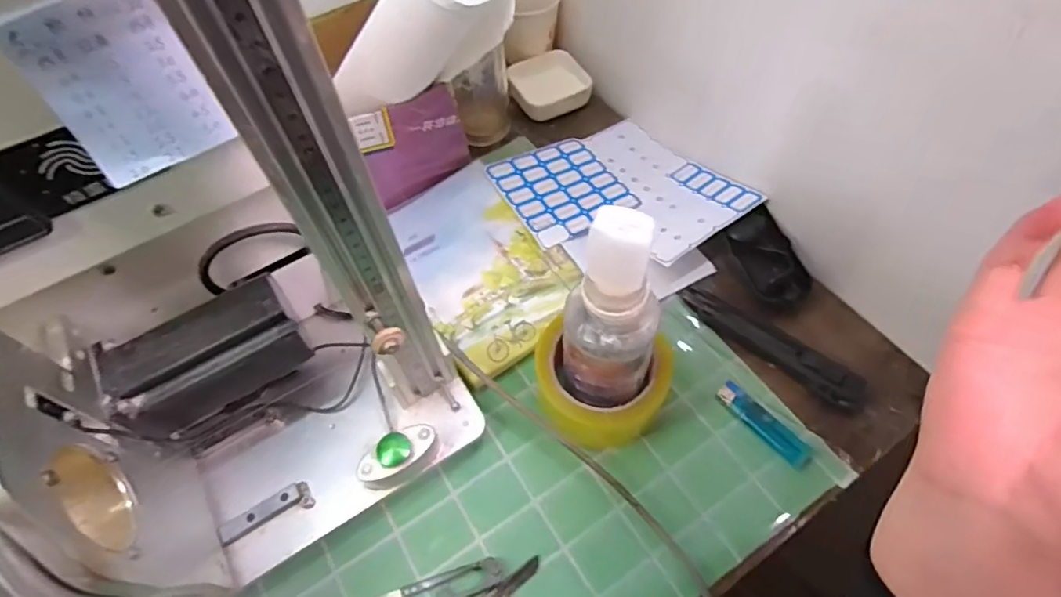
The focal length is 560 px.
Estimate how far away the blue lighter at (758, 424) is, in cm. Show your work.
Edge pixels: (721, 387), (809, 462)
Physical size ≈ 9.0 cm
Apparent size = √((809 − 721)² + (462 − 387)²) = 116 px
Depth = focal length × physical size / apparent size = 560 × 9.0 / 116 = 43.4 cm
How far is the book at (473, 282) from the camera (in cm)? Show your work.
Edge pixels: (397, 209), (530, 354)
Physical size ≈ 18.4 cm
Apparent size = √((530 − 397)² + (354 − 209)²) = 197 px
Depth = focal length × physical size / apparent size = 560 × 18.4 / 197 = 52.3 cm
